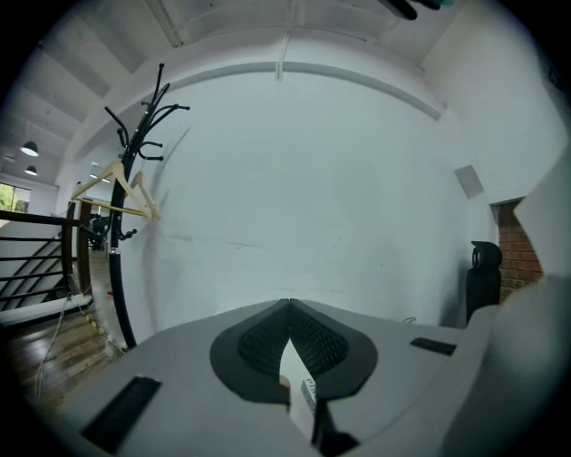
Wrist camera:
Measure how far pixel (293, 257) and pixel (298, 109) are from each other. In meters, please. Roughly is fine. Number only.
0.72
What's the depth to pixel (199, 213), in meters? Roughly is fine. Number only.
0.53
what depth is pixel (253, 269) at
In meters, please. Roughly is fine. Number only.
0.51
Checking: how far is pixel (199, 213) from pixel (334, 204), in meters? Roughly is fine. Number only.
0.56
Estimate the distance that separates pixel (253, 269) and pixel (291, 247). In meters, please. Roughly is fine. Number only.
0.17
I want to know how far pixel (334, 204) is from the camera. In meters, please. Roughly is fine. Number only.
0.52
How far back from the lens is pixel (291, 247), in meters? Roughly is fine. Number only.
0.51
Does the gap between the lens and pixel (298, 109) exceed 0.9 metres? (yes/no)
No.
